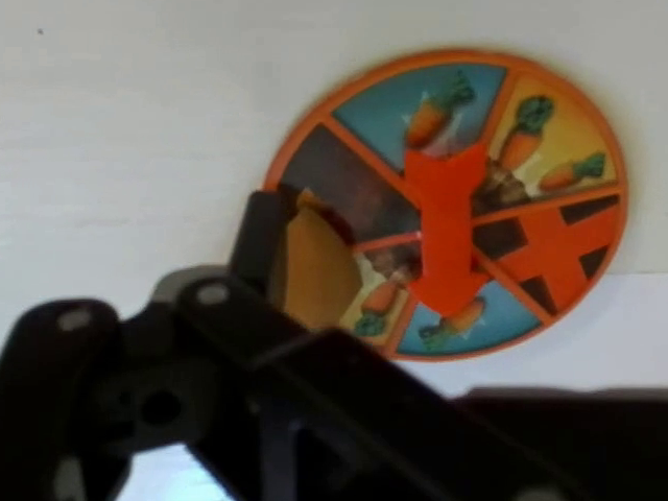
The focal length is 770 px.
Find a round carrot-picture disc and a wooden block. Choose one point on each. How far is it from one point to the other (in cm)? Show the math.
Round carrot-picture disc: pixel (548, 242), depth ≈ 20.8 cm
Wooden block: pixel (318, 266), depth ≈ 19.0 cm
Gap across the image ≈ 6.2 cm
Depth gap = 20.8 − 19.0 = 1.8 cm
Total distance = √(gap across the image² + depth gap²) = √(6.2² + 1.8²) = 6.5 cm
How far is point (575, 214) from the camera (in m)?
0.204
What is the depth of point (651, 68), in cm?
18.7
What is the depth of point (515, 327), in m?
0.223
